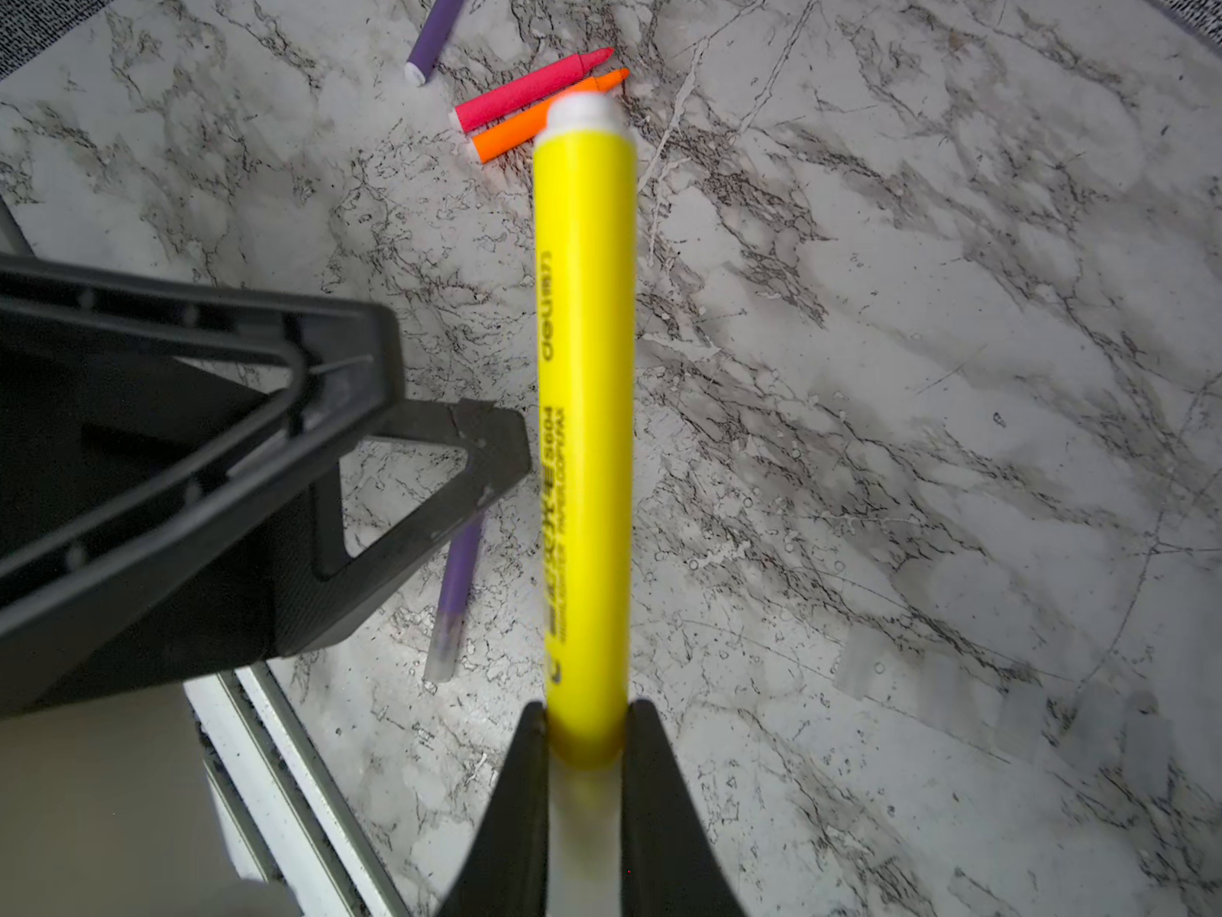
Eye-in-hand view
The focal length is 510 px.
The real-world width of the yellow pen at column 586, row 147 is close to 14 mm.
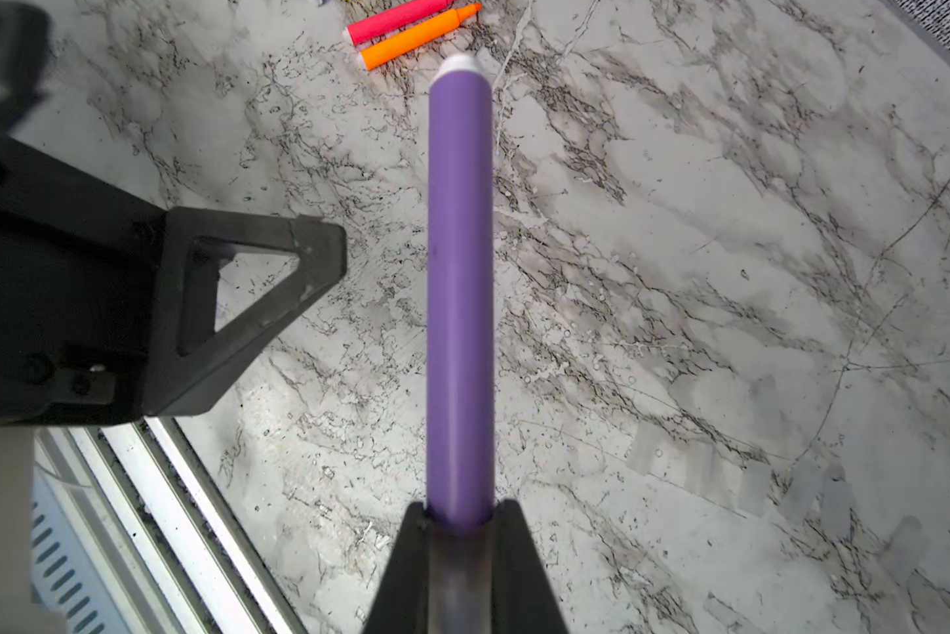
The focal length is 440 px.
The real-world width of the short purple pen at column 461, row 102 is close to 14 mm.
